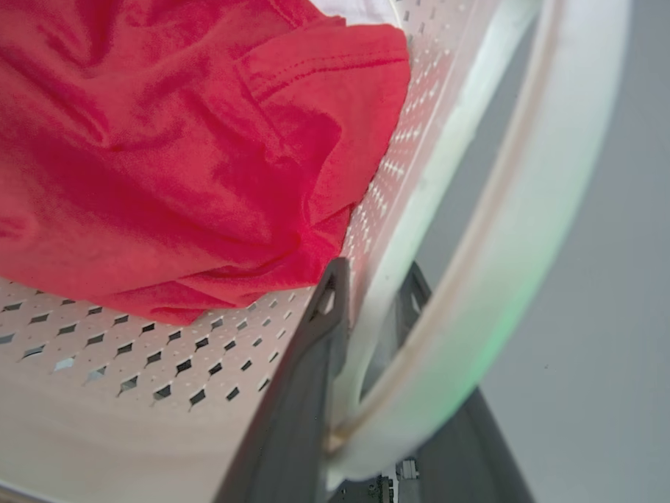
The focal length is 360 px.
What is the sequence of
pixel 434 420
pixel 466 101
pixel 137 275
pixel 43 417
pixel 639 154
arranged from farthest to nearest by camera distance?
1. pixel 639 154
2. pixel 137 275
3. pixel 43 417
4. pixel 466 101
5. pixel 434 420

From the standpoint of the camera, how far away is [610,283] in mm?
207

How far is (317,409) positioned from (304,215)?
0.411 feet

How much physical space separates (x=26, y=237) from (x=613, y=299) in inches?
11.40

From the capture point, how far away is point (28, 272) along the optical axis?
138mm

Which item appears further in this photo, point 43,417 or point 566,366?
point 566,366

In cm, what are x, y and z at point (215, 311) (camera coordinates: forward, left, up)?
(18.4, 5.9, -2.9)

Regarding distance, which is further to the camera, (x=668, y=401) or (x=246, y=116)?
(x=668, y=401)

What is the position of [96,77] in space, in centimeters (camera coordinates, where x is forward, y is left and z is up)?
(14.9, 9.5, 6.9)

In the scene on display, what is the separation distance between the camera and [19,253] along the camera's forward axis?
0.130 metres

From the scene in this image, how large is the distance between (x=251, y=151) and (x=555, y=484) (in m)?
0.286

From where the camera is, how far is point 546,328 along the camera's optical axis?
0.709ft

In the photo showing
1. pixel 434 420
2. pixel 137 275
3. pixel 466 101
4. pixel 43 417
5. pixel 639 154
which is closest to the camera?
pixel 434 420

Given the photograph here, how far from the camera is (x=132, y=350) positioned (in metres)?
0.156

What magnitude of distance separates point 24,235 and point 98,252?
2.2 centimetres

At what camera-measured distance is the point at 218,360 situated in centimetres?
15.4

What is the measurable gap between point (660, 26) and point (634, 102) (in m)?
0.044

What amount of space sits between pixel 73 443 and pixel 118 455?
0.046ft

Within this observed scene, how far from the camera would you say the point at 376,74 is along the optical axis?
162 mm

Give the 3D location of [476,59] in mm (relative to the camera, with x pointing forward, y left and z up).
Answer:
(76, -31, 42)

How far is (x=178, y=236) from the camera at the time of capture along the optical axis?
157mm

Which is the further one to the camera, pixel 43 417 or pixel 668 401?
pixel 668 401

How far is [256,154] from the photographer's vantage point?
0.564 ft
